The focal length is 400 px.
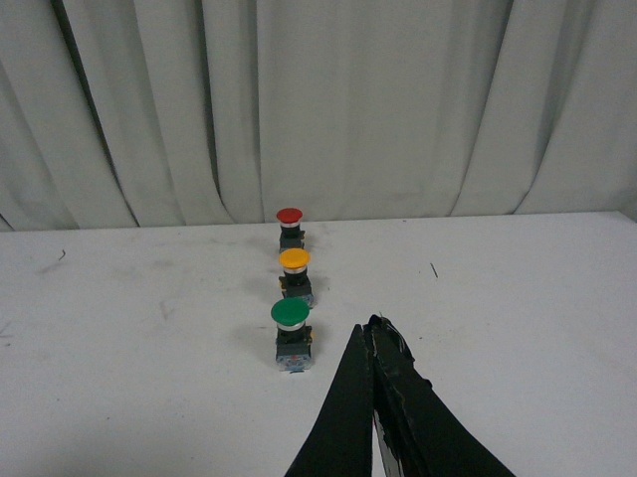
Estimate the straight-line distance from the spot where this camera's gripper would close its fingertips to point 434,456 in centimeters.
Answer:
4.3

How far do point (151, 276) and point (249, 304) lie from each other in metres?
0.168

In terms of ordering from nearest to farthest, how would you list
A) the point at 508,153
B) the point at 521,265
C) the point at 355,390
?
1. the point at 355,390
2. the point at 521,265
3. the point at 508,153

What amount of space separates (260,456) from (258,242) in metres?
0.366

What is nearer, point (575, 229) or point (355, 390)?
point (355, 390)

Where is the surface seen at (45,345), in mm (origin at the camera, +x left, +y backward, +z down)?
(328, -469, 122)

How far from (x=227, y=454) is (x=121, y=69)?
513 mm

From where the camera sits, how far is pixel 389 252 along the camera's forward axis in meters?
0.620

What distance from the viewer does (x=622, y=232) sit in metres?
0.660

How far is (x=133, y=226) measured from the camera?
71.0cm

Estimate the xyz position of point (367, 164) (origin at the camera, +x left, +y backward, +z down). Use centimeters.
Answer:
(-7.8, -64.0, -12.8)

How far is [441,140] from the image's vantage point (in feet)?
2.032

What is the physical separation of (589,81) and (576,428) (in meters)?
0.475

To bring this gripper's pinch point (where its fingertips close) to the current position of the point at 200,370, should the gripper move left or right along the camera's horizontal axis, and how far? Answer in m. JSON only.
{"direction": "left", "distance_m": 0.138}

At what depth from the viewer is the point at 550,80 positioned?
579 mm

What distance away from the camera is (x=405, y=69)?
0.554 m

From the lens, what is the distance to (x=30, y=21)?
0.508 m

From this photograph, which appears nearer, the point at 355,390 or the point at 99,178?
the point at 355,390

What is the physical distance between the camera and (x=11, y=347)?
467 mm

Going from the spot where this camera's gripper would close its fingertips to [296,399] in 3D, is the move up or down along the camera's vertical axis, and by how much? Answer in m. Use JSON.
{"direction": "down", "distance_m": 0.135}

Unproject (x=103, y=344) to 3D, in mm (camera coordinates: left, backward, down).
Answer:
(258, -469, 120)

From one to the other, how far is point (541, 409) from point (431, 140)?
0.402m

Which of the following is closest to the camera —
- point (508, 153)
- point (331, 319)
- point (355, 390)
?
point (355, 390)

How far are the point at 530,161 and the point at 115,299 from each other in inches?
26.15

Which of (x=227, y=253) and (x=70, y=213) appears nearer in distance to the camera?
(x=227, y=253)

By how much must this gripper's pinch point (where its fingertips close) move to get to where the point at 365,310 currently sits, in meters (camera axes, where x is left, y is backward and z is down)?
(-0.051, -0.407, 0.063)

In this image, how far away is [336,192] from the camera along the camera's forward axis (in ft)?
2.207
